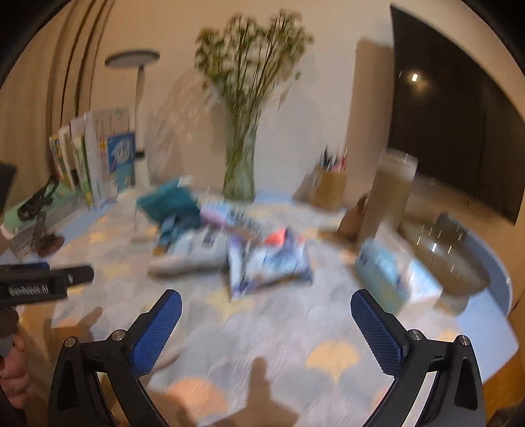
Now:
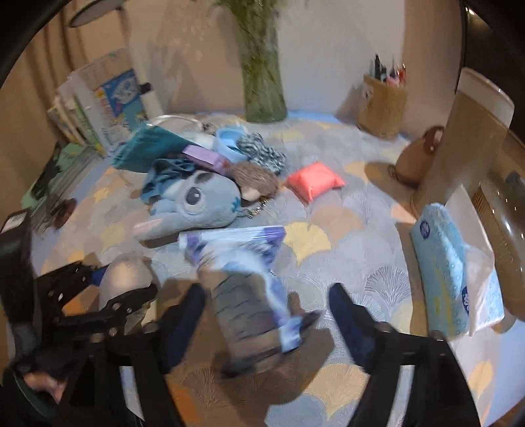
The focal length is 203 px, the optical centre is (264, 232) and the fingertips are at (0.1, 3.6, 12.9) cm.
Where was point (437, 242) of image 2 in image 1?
[372, 262]
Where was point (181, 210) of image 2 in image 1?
[199, 249]
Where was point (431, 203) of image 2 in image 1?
[365, 242]
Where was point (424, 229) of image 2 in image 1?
[363, 259]
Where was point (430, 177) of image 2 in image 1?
[363, 228]
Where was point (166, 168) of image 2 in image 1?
[183, 219]
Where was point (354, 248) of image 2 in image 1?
[317, 277]
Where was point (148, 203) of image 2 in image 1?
[165, 245]
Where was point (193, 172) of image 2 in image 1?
[203, 226]
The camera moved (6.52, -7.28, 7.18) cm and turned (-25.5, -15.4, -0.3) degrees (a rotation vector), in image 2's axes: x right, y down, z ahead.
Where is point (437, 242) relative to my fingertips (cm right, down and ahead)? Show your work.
Same point in image 1: (372, 262)
Lens distortion: large, but it has little effect on this depth
Without the rotation = (372, 262) rotated by (25.5, 15.4, 0.3) degrees = (463, 166)
Disparity in y = 166 - 242 = -76 px
Pixels from centre = 166 - 232 = -66 px
Depth = (focal length * move down - pixels from centre * move ahead) / disparity = (203 * (-7.28) - (-66) * 7.18) / (-76) = (-1477.84 - (-473.88)) / (-76) = -1003.96 / (-76) = 13.2 cm
Right of the camera ~ 15.4 cm
Down from the camera ~ 0.9 cm
From the fingertips = (right, down, depth) - fingertips = (15.4, 0.9, 13.2) - (0.1, 3.6, 12.9) = (15.3, -2.7, 0.3) cm
Would the fingertips close on that exact spot? no
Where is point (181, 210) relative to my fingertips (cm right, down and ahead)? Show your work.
Same point in image 1: (199, 249)
Lens distortion: small
Without the rotation = (199, 249) rotated by (25.5, 15.4, 0.3) degrees = (254, 156)
Disparity in x = 254 - 181 = 73 px
Pixels from centre = 254 - 264 = -10 px
Depth = (focal length * move right - pixels from centre * move ahead) / disparity = (203 * 6.52 - (-10) * 7.18) / 73 = (1323.56 - (-71.8)) / 73 = 1395.36 / 73 = 19.1 cm
Right of the camera ~ -8.3 cm
Down from the camera ~ -2.2 cm
From the fingertips = (right, down, depth) - fingertips = (-8.3, -2.2, 19.1) - (0.1, 3.6, 12.9) = (-8.4, -5.8, 6.2) cm
Would the fingertips close on that exact spot? no
